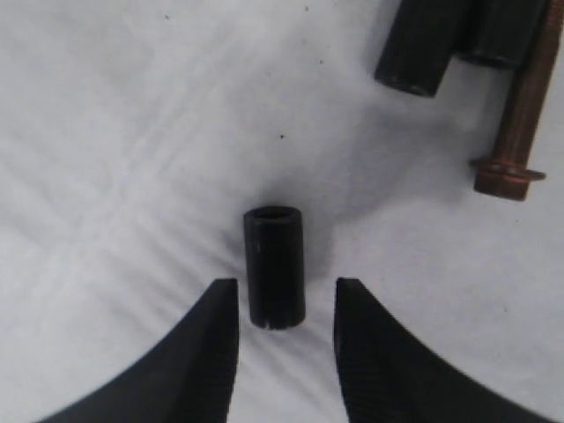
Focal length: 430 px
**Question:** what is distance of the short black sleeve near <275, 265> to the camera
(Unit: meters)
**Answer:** I'd say 0.125 meters.

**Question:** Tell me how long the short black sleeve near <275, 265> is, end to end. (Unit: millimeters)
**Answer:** Best guess, 37 millimeters.

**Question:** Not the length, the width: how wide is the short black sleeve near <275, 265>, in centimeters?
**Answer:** roughly 1.7 centimeters

